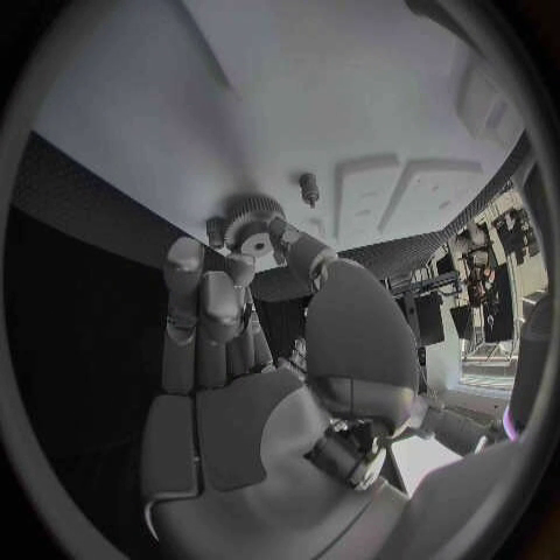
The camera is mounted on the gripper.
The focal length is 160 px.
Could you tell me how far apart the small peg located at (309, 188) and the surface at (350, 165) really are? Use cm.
approximately 3.5 cm
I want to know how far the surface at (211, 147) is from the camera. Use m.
approximately 0.079 m
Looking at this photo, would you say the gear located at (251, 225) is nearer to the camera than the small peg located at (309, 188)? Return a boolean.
false
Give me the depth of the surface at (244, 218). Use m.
approximately 0.125 m
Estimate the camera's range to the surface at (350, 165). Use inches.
approximately 3.8 in
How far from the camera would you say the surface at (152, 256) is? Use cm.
approximately 19.2 cm
